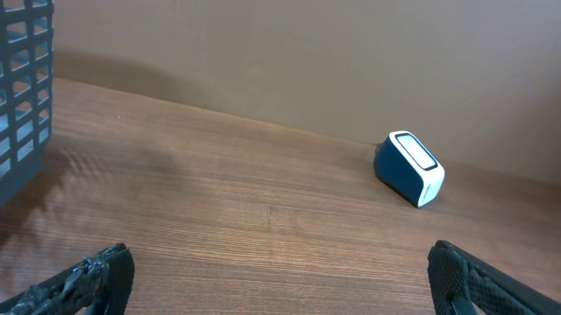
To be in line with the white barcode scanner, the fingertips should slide 22 cm to the right.
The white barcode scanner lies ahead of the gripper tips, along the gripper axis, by 35 cm.
